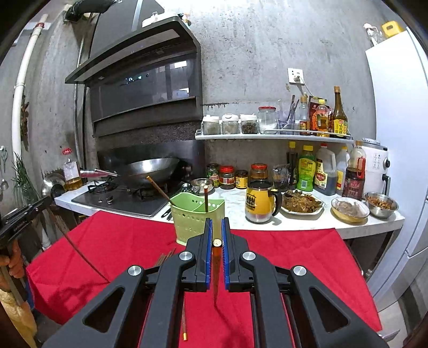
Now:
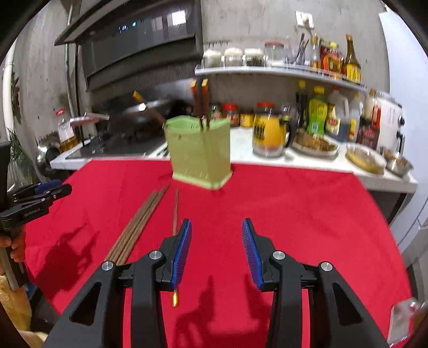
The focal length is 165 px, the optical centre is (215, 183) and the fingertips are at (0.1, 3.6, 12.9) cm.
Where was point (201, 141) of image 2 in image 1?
[202, 220]
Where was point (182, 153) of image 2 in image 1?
[186, 226]
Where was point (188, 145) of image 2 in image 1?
[190, 221]
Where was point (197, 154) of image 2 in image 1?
[198, 228]
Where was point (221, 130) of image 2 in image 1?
[218, 210]
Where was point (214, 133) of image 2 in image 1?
[212, 214]
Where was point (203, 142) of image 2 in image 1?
[204, 221]
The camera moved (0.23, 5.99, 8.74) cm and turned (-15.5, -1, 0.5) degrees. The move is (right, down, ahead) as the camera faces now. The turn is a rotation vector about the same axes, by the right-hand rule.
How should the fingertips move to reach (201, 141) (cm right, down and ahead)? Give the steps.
Same point in image 1: (202, 220)
Lens distortion: small
With the camera's turn undone = (202, 220) rotated by (15.5, 1, -0.5) degrees = (205, 175)
Disparity in y = 175 - 141 = 34 px
Pixels from centre = 175 - 183 = -8 px
Depth = (focal length * move down - pixels from centre * move ahead) / disparity = (165 * 5.99 - (-8) * 8.74) / 34 = (988.35 - (-69.92)) / 34 = 1058.27 / 34 = 31.1 cm
Right of the camera ≈ -2.8 cm
Down from the camera ≈ -8.0 cm
Offset = (right, down, depth) - fingertips = (-2.8, -8.0, 31.1) - (0.1, 3.6, 12.9) = (-2.9, -11.6, 18.2) cm
Would closing now pinch that exact spot? no
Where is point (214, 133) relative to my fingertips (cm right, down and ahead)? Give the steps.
Same point in image 1: (212, 214)
Lens distortion: small
With the camera's turn undone = (212, 214) rotated by (15.5, 1, -0.5) degrees = (215, 169)
Disparity in y = 169 - 133 = 36 px
Pixels from centre = 169 - 183 = -14 px
Depth = (focal length * move down - pixels from centre * move ahead) / disparity = (165 * 5.99 - (-14) * 8.74) / 36 = (988.35 - (-122.36)) / 36 = 1110.71 / 36 = 30.9 cm
Right of the camera = (x - centre x) * depth / focal length = (214 - 215) * 30.9 / 165 = -0.2 cm
Down from the camera = (y - centre y) * depth / focal length = (133 - 183) * 30.9 / 165 = -9.4 cm
Offset = (right, down, depth) - fingertips = (-0.2, -9.4, 30.9) - (0.1, 3.6, 12.9) = (-0.3, -13.0, 18.0) cm
Would closing now pinch that exact spot? no
